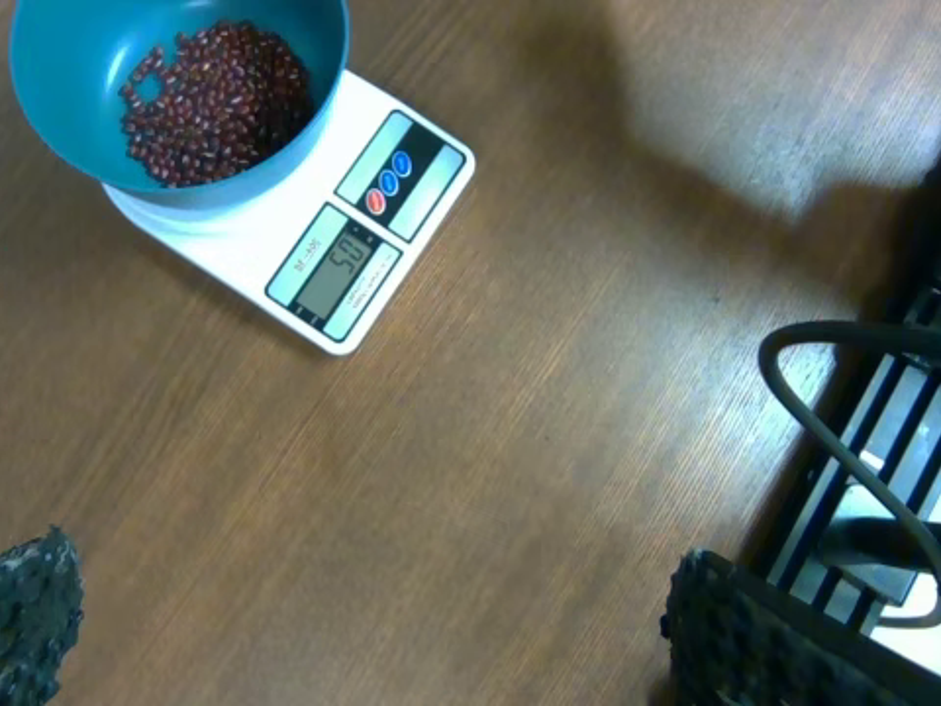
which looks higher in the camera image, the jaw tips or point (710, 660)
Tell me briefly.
In the camera image, the jaw tips appear higher than point (710, 660).
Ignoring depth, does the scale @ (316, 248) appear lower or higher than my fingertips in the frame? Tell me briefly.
In the frame, the scale @ (316, 248) appears higher than the fingertips.
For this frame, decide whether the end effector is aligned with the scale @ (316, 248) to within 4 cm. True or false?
False
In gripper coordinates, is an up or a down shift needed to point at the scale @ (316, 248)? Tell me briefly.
The gripper should go down.
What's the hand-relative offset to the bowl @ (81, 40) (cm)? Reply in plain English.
Roughly 16.8 cm to the left, 7.5 cm up and 31.9 cm forward.
